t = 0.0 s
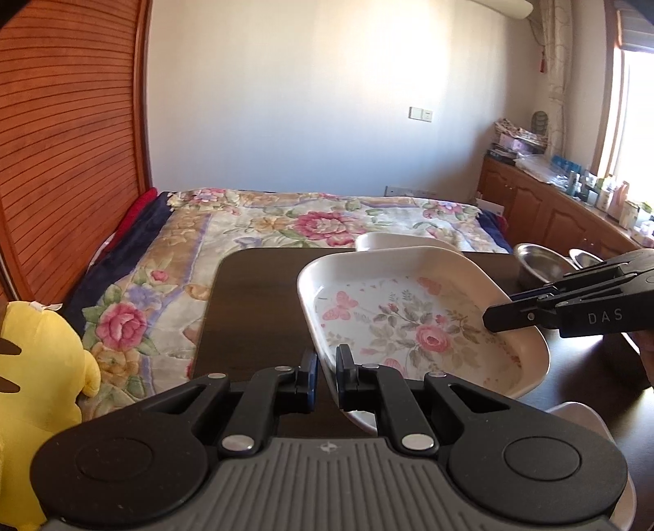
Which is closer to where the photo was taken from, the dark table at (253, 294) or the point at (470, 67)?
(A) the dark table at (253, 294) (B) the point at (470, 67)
A

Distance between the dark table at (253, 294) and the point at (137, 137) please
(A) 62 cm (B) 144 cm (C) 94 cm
C

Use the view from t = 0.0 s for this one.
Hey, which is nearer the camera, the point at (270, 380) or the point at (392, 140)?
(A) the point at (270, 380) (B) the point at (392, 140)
A

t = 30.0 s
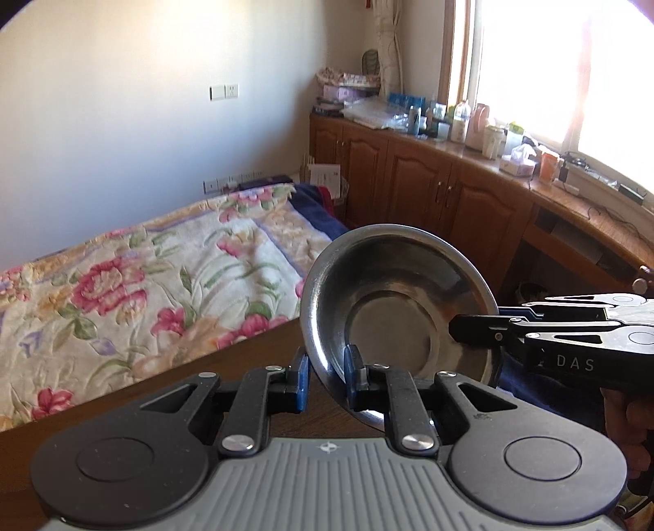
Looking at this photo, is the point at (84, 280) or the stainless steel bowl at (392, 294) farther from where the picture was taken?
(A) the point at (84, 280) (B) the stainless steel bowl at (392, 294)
A

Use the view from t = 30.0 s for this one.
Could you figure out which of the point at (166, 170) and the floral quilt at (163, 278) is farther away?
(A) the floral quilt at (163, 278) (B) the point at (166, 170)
B

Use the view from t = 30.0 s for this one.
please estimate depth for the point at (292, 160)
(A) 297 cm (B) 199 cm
B

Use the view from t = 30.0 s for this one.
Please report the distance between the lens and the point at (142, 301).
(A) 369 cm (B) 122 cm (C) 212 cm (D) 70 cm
D

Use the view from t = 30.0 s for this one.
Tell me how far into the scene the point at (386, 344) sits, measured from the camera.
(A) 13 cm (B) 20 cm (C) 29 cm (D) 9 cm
B

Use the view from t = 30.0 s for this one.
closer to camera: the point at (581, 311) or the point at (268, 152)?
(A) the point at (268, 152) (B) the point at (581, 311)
B

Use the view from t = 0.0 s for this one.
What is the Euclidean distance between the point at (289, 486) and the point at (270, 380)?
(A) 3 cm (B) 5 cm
B

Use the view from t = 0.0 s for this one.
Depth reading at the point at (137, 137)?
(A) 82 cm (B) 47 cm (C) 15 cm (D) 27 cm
A

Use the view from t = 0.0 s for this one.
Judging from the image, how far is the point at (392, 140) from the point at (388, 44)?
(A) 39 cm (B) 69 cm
B

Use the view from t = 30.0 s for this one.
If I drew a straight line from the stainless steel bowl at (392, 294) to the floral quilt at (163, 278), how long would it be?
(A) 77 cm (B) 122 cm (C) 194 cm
A

